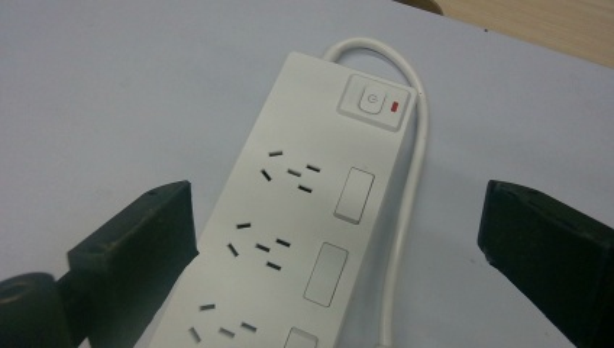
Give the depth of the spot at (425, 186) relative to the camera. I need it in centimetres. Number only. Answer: 19.6
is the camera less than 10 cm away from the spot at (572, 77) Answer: Nope
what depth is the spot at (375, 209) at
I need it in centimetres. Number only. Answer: 16.8
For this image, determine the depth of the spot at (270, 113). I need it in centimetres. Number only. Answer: 18.8
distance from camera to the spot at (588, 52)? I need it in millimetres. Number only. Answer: 246
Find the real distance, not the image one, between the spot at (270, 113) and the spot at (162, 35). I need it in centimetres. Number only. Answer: 12.2
